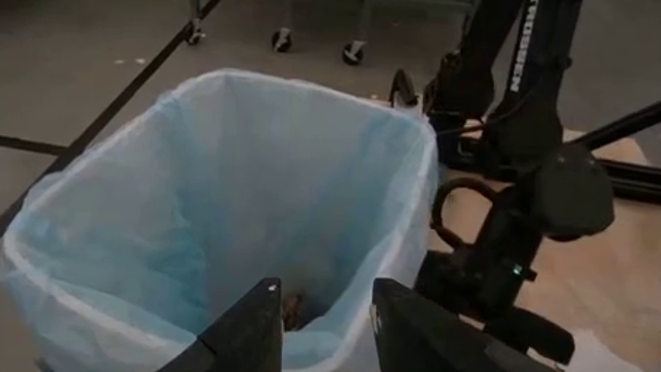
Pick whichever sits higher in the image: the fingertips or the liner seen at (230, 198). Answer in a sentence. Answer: The liner seen at (230, 198) is higher in the image.
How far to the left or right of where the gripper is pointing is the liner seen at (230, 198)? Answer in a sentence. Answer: To line the gripper up with the liner seen at (230, 198), it needs to move 5.8 centimetres to the left.
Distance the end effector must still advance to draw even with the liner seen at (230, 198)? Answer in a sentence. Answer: Along the gripper's pointing direction, the liner seen at (230, 198) lies ahead of the fingertips by 26.0 centimetres.
